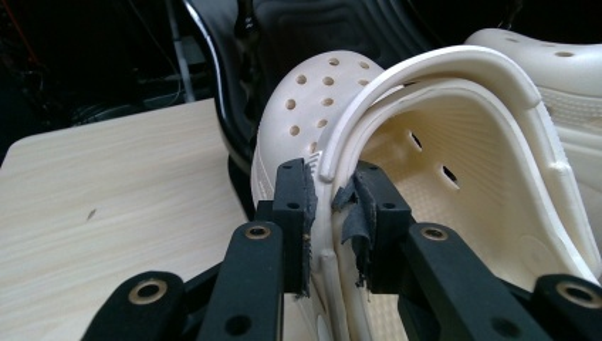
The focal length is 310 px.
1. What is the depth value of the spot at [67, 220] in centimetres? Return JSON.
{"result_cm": 33.8}
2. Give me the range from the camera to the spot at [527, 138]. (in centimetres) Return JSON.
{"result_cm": 12.4}
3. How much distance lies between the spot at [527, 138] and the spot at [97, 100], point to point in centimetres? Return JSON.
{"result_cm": 209.8}
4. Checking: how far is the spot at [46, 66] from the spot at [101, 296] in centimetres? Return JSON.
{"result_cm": 190.8}
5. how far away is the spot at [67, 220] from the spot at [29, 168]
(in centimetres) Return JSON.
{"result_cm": 13.9}
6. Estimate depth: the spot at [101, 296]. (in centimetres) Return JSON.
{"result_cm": 27.1}
